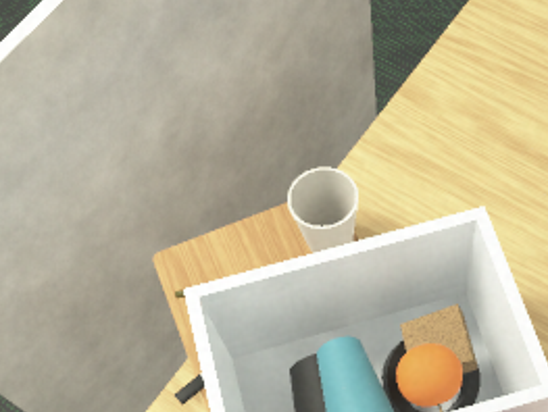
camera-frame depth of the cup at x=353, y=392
Approx. 0.763 m.
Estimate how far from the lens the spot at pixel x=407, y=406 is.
Approx. 0.845 m.
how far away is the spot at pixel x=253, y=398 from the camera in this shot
Approx. 0.922 m.
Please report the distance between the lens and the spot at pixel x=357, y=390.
Approx. 0.764 m.
